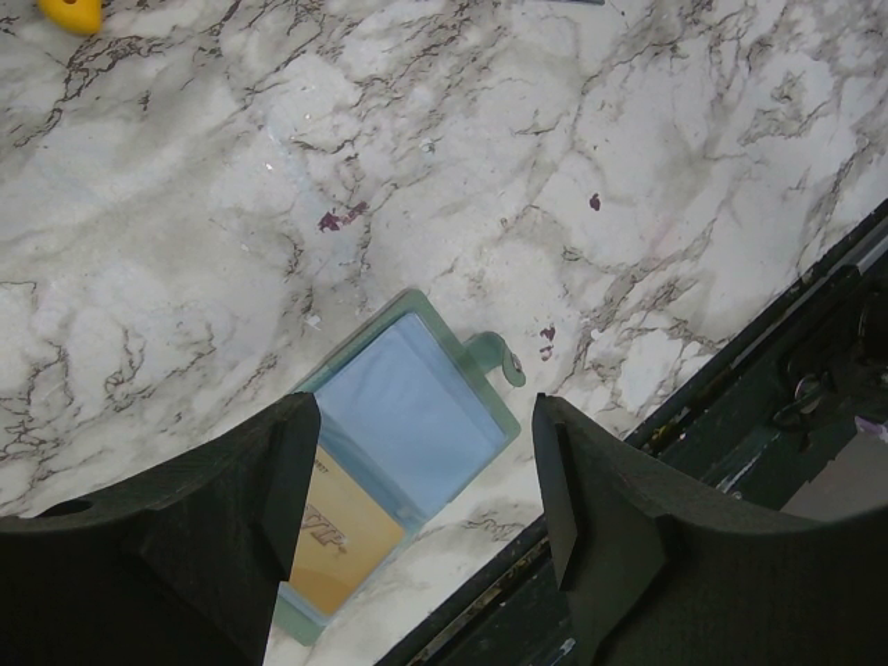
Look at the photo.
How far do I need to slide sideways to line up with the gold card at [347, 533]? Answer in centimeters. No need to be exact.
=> 4 centimeters left
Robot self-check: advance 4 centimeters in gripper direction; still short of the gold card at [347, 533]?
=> No
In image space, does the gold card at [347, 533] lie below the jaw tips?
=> Yes
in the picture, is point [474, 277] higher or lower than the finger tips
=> Higher
